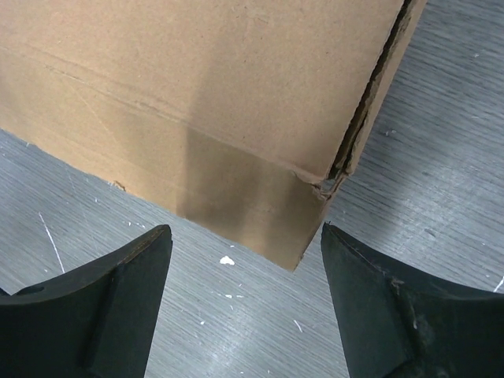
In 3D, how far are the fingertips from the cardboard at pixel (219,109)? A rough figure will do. About 61 millimetres
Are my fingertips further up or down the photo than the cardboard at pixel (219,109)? Down
